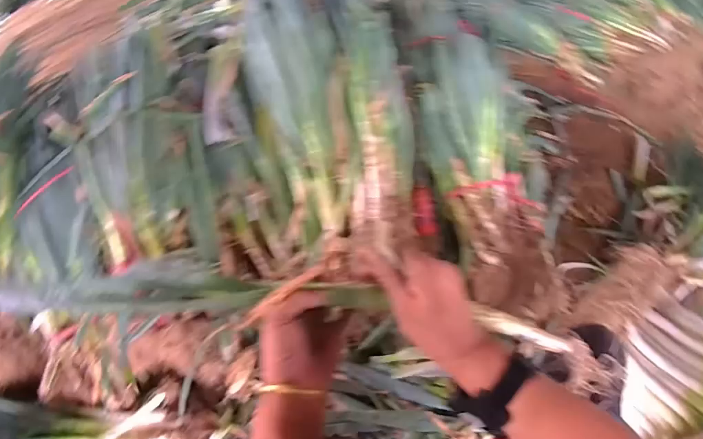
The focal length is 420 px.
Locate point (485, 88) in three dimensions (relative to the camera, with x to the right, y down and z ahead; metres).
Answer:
(0.325, -0.334, 0.980)

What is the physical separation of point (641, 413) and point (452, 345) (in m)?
0.565

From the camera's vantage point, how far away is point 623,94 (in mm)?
1534

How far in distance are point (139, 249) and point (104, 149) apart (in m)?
0.273

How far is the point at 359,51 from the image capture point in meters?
0.927

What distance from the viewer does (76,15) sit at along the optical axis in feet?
7.183

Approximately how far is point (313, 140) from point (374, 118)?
0.138m

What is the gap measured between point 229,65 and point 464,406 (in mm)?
1027

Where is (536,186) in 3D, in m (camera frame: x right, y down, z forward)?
(0.523, -0.104, 1.127)

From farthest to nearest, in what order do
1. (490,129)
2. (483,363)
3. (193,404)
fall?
(490,129) > (193,404) > (483,363)

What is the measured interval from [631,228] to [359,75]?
0.979 meters

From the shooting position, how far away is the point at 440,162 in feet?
3.081

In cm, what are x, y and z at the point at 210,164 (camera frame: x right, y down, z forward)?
(-33.8, -13.8, 97.4)

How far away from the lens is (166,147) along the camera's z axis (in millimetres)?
927

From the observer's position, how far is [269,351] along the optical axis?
0.346 metres

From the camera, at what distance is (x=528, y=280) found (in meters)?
0.913

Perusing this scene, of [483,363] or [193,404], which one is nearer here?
[483,363]

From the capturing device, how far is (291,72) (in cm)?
90.8

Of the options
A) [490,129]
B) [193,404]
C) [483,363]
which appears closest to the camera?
[483,363]

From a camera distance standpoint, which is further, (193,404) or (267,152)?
(267,152)

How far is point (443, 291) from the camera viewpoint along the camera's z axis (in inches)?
13.20

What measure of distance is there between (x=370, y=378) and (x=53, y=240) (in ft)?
2.640

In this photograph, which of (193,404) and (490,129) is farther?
(490,129)
